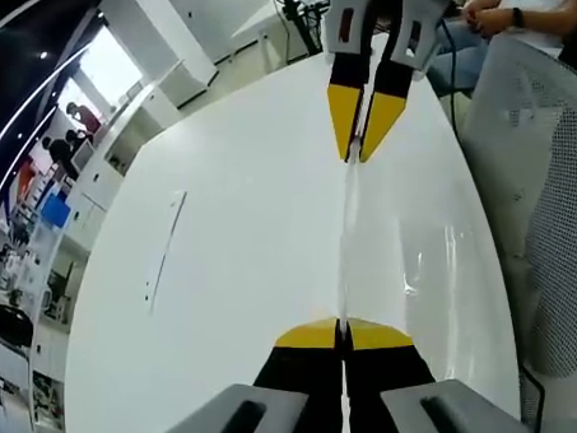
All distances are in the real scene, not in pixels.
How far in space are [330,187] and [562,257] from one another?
1.064 feet

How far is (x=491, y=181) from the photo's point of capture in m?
0.27

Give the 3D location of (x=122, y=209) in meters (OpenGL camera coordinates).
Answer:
(-0.622, 0.012, -0.872)

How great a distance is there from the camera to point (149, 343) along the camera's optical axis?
439mm

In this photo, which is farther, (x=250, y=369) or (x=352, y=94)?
(x=250, y=369)

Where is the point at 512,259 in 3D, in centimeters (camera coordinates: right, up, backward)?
(24.4, -5.5, -22.2)

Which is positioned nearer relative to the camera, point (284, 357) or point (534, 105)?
point (284, 357)

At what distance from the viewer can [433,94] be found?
39.3 centimetres

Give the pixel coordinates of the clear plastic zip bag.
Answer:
(345, 243)

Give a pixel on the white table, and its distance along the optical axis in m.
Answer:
(228, 269), 0.426 m

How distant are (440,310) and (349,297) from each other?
105 mm

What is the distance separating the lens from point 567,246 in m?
0.14

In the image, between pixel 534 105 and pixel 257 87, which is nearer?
pixel 534 105

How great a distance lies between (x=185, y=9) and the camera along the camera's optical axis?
3687mm

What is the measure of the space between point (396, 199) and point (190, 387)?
419 millimetres

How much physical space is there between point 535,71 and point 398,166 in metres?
0.23

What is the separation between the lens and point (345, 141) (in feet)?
0.63

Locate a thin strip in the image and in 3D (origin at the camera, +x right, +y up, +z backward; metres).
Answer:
(162, 255), at (-0.284, -0.089, -0.555)

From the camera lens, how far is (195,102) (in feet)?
12.65

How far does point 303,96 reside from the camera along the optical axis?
60.3 cm
